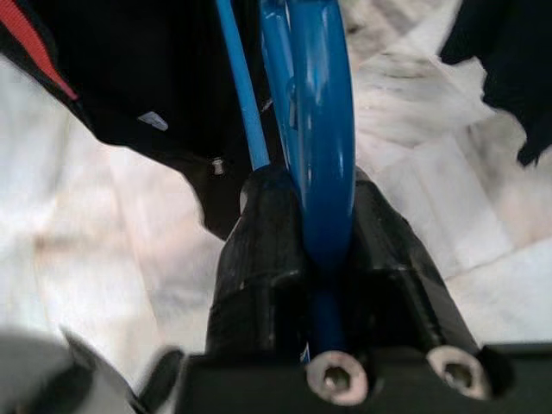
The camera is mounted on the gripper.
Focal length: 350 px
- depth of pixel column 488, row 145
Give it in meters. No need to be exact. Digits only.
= 0.82
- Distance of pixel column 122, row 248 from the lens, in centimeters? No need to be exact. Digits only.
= 86
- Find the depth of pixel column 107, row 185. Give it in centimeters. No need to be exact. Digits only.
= 97
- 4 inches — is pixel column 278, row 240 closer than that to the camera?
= yes
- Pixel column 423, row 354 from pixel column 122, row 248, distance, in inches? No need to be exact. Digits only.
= 36
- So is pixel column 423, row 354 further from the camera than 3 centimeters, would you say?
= yes
